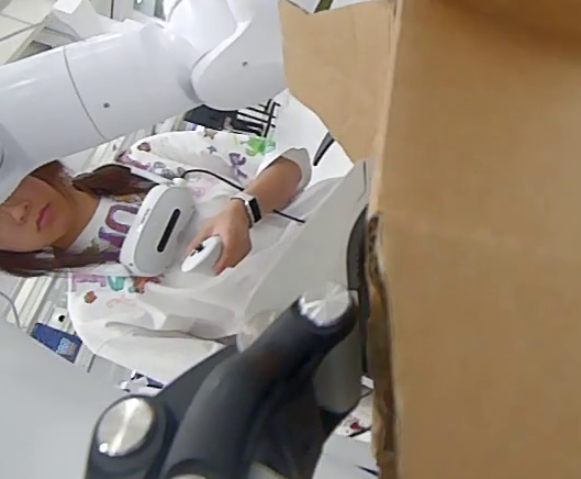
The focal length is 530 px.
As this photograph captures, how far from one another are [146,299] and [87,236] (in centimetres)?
15.0

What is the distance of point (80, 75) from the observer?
1.497 feet

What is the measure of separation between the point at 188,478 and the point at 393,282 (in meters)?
0.033

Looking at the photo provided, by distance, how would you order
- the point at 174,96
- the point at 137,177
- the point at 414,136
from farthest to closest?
the point at 137,177 → the point at 174,96 → the point at 414,136

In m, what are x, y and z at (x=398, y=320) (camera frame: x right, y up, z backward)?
(0.012, -0.009, -0.063)

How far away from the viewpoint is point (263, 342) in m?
0.086

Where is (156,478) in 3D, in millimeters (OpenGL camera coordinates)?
(-16, -29, -73)

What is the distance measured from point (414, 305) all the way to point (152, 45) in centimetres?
44.3

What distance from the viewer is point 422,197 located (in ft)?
0.240

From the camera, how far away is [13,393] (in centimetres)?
39.1

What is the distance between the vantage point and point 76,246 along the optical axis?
38.29 inches

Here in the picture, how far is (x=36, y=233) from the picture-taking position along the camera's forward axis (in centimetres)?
92.0

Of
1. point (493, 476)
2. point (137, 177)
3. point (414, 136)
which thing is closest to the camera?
point (493, 476)

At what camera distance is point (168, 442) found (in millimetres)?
76

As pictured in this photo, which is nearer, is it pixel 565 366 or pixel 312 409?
pixel 565 366

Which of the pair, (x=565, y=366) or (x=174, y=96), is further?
(x=174, y=96)

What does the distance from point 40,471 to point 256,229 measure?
0.608 m

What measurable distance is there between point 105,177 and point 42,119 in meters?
0.546

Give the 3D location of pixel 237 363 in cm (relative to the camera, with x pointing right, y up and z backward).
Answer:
(-0.8, -1.7, -8.3)

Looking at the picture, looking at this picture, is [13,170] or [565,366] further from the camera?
[13,170]

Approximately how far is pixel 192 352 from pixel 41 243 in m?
0.298

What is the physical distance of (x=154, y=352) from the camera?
0.963 metres

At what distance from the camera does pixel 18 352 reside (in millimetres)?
414
